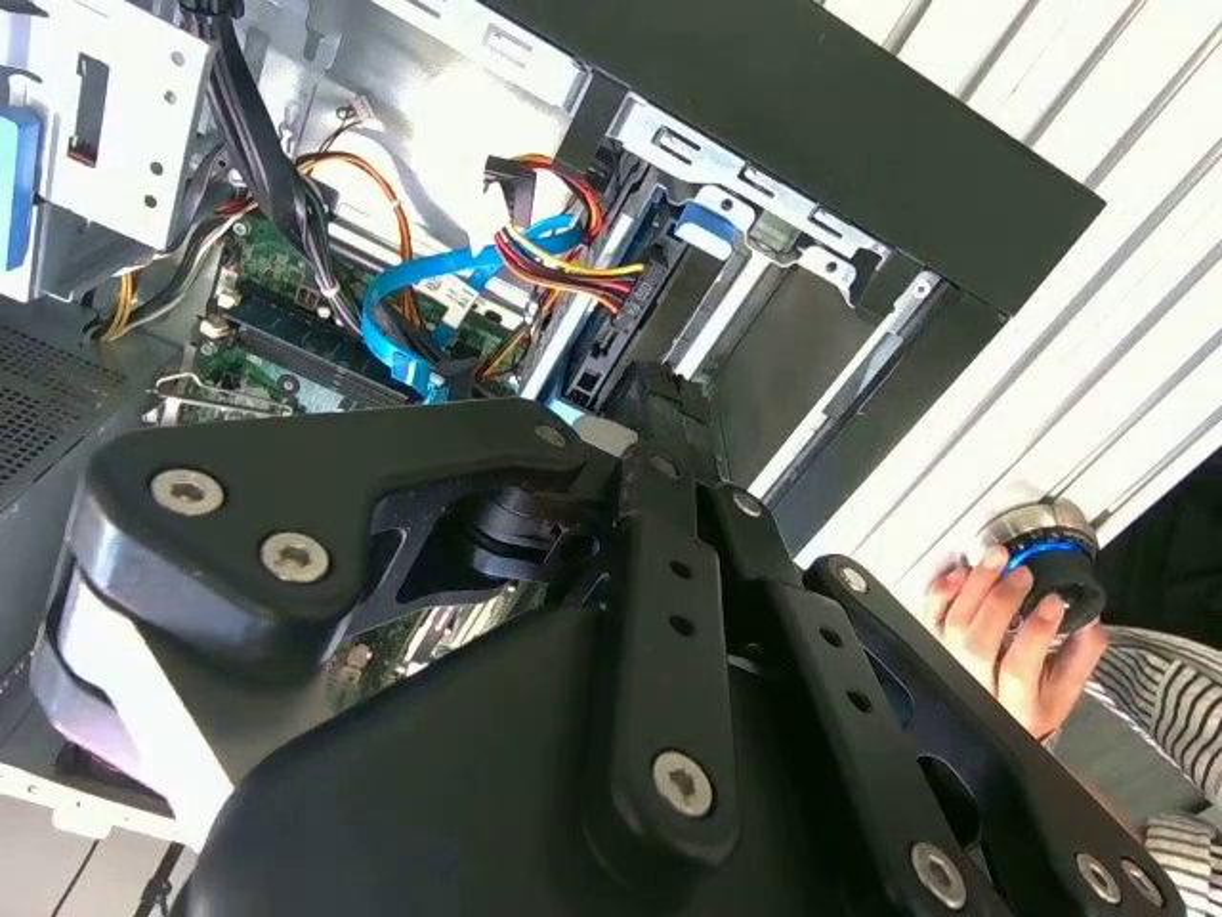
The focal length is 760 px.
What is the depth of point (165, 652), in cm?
6.5
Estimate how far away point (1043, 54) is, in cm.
33.0
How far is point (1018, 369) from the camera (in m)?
0.410
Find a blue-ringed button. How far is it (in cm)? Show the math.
Position in the image: (1047, 556)
Edges: (1024, 502), (1078, 627)
Span in pixels = sqrt((1078 - 1024)**2 + (627 - 502)**2) = 136 px
Real span ~ 7.8 cm
Depth = focal length * real span / span in pixels = 760 * 7.8 / 136 = 43.6 cm
